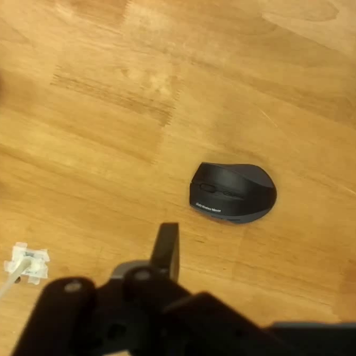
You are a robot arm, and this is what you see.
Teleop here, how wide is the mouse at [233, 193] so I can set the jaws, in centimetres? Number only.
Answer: 7
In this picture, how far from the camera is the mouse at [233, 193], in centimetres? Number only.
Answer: 43
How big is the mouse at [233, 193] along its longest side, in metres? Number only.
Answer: 0.11
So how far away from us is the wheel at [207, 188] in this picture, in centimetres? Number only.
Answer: 44
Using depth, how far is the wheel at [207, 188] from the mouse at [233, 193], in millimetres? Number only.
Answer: 29
